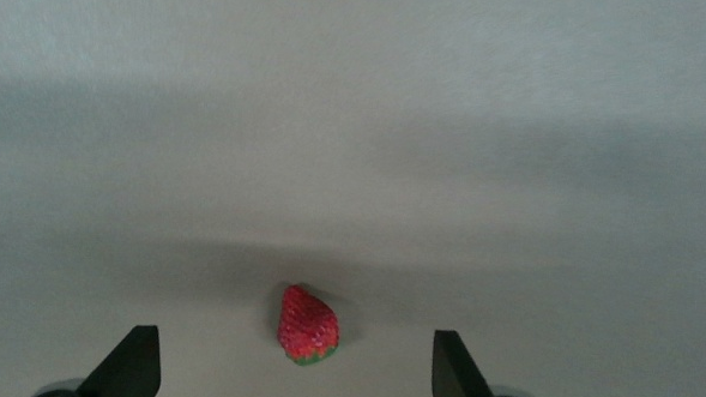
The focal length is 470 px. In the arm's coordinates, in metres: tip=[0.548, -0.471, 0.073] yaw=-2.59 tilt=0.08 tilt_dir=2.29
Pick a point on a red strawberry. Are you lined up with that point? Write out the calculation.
Red strawberry: pixel (307, 331)
Going straight down, the gripper lands at: (304, 276)
Gap right in the image ≈ 0.002 m
Gap up in the image ≈ -0.020 m
Image right, in the arm's axes = (cos(yaw), sin(yaw)) = (cos(-2.59), sin(-2.59)) = (-0.852, -0.524)
Image up, in the arm's axes = (-sin(yaw), cos(yaw)) = (0.524, -0.852)
Move = gap right × image right + gap up × image up = 0.002 × (-0.852, -0.524) + (-0.020) × (0.524, -0.852) = (-0.012, 0.016) m
New position = tip + move = (0.548, -0.471) + (-0.012, 0.016) = (0.536, -0.455) m
Length of the move = √((-0.012)² + 0.016²) = 0.02000 m
Lined up (within 0.02 m)? 0.02000 ≥ 0.02, so no
